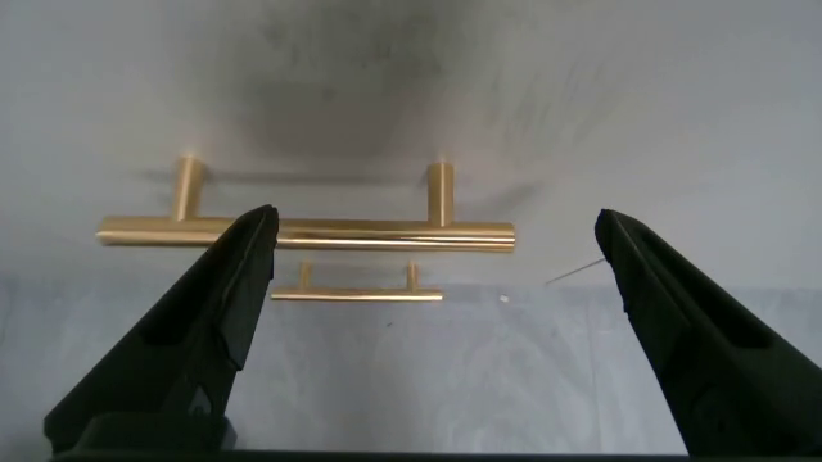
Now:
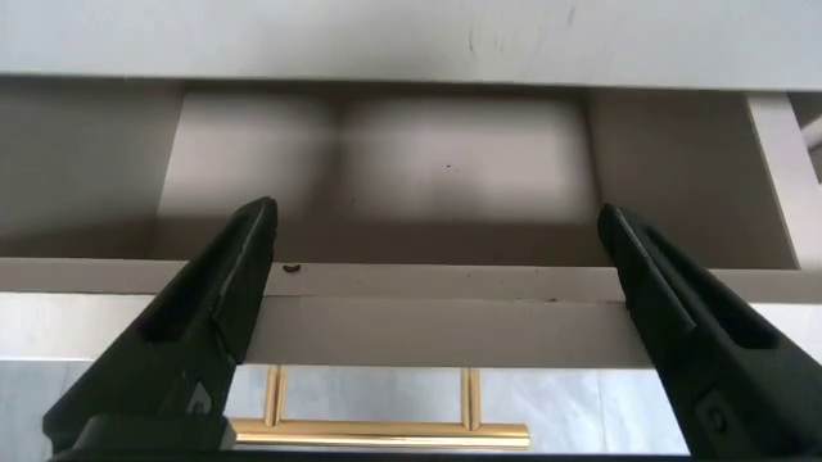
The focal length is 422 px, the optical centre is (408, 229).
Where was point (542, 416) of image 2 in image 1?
[530, 396]
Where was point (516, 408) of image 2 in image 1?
[502, 388]
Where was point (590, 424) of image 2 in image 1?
[581, 401]
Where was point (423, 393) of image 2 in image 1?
[400, 373]
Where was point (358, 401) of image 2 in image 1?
[329, 382]
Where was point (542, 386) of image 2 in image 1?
[530, 365]
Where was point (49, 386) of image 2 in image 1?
out of view
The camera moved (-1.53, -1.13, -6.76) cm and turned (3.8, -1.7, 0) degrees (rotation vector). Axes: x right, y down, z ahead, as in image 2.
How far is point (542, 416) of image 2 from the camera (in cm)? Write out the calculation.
Same point in image 1: (530, 396)
Lens distortion: small
With the camera's turn undone = (530, 396) rotated by (-3.8, 1.7, 0) degrees = (548, 431)
Shift in y = 431 - 416 = 15 px
Pixels from centre = 431 - 229 = 202 px
Depth = (focal length · move down - pixels from centre · move ahead) / shift = (422 · (-1.13) - 202 · (-6.76)) / 15 = (-476.86 - (-1365.52)) / 15 = 888.66 / 15 = 59.2 cm
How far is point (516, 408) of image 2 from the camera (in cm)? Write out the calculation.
Same point in image 1: (502, 388)
Lens distortion: small
With the camera's turn undone = (502, 388) rotated by (-3.8, 1.7, 0) degrees = (518, 422)
Shift in y = 422 - 408 = 14 px
Pixels from centre = 422 - 229 = 193 px
Depth = (focal length · move down - pixels from centre · move ahead) / shift = (422 · (-1.13) - 193 · (-6.76)) / 14 = (-476.86 - (-1304.68)) / 14 = 827.82 / 14 = 59.1 cm
